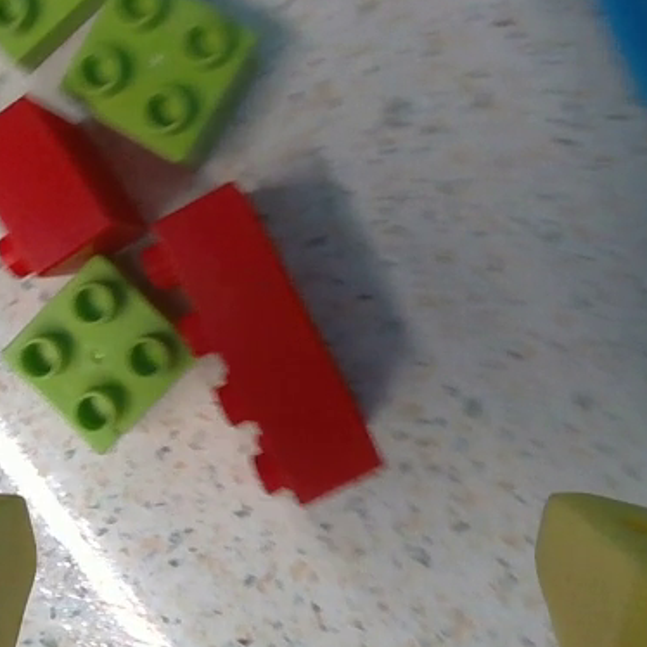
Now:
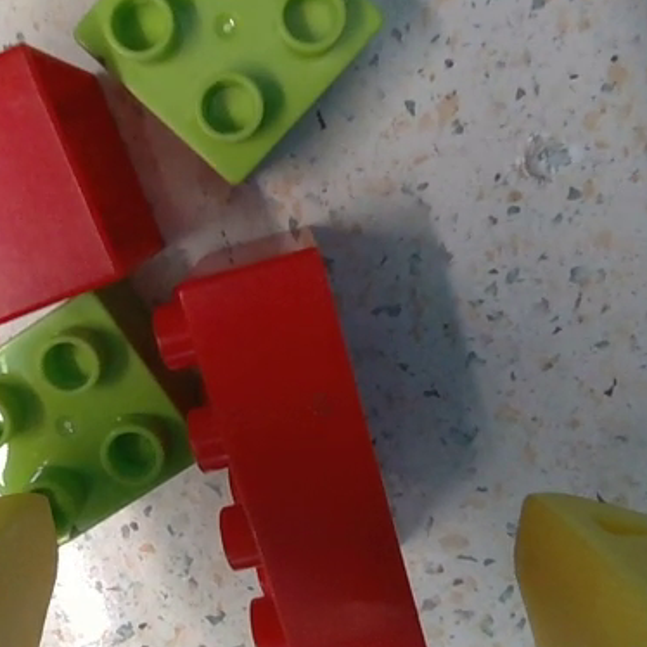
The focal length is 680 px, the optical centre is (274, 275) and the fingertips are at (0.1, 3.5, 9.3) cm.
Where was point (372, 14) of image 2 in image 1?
[249, 34]
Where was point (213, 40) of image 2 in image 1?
[146, 72]
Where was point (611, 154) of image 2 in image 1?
[447, 98]
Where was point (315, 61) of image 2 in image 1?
[215, 69]
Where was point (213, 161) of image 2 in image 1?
[161, 150]
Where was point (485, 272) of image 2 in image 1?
[378, 199]
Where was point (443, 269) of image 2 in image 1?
[348, 203]
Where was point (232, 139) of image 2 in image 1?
[169, 129]
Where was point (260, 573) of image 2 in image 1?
[255, 427]
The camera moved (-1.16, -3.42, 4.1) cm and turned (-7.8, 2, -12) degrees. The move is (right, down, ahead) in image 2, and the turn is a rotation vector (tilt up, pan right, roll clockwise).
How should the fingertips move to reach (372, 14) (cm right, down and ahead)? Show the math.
Match in image 1: (249, 34)
Lens distortion: small
With the camera's turn undone = (249, 34) rotated by (7.8, -2, 12) degrees = (287, -78)
Disparity in y = -78 − 14 = -92 px
Pixels from centre = -78 − 275 = -353 px
Depth = (focal length × move down − pixels from centre × move ahead) ÷ disparity = (680 × (-3.42) − (-353) × 4.1) ÷ (-92) = (-2325.6 − (-1447.3)) ÷ (-92) = -878.3 ÷ (-92) = 9.5 cm
Right of the camera = (x − centre x) × depth ÷ focal length = (372 − 274) × 9.5 ÷ 680 = 1.4 cm
Down from the camera = (y − centre y) × depth ÷ focal length = (14 − 275) × 9.5 ÷ 680 = -3.6 cm
From the fingertips = (right, down, depth) − fingertips = (1.4, -3.6, 9.5) − (0.1, 3.5, 9.3) = (1.3, -7.1, 0.2) cm
Between the fingers? no
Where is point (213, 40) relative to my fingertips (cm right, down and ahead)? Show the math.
Match in image 1: (146, 72)
Lens distortion: small
With the camera's turn undone = (146, 72) rotated by (7.8, -2, 12) degrees = (172, -62)
Disparity in y = -62 − 40 = -102 px
Pixels from centre = -62 − 275 = -337 px
Depth = (focal length × move down − pixels from centre × move ahead) ÷ disparity = (680 × (-3.42) − (-337) × 4.1) ÷ (-102) = (-2325.6 − (-1381.7)) ÷ (-102) = -943.9 ÷ (-102) = 9.3 cm
Right of the camera = (x − centre x) × depth ÷ focal length = (213 − 274) × 9.3 ÷ 680 = -0.8 cm
Down from the camera = (y − centre y) × depth ÷ focal length = (40 − 275) × 9.3 ÷ 680 = -3.2 cm
From the fingertips = (right, down, depth) − fingertips = (-0.8, -3.2, 9.3) − (0.1, 3.5, 9.3) = (-0.9, -6.7, 0.0) cm
Between the fingers? no
